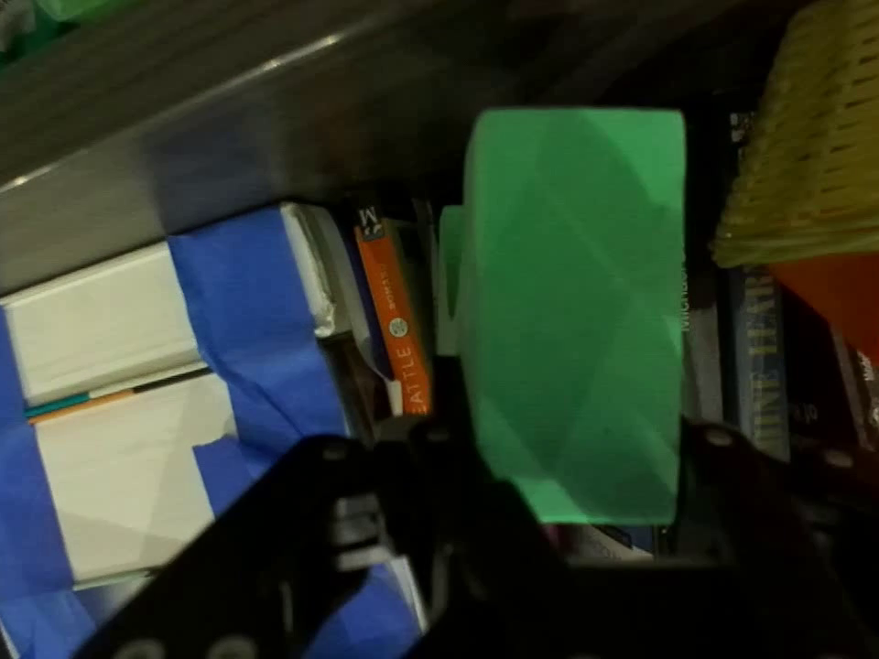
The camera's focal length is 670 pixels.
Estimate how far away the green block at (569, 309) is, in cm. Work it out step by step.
Physical size ≈ 7.4 cm
Opposite edges: (563, 523), (576, 108)
Size in pixels = sqrt((576 - 563)^2 + (523 - 108)^2) = 415 px
Distance = focal length * physical size / size in pixels = 670 * 7.4 / 415 = 11.9 cm
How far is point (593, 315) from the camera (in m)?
0.12
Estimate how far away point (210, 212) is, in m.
0.23
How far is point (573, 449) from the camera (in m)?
0.12
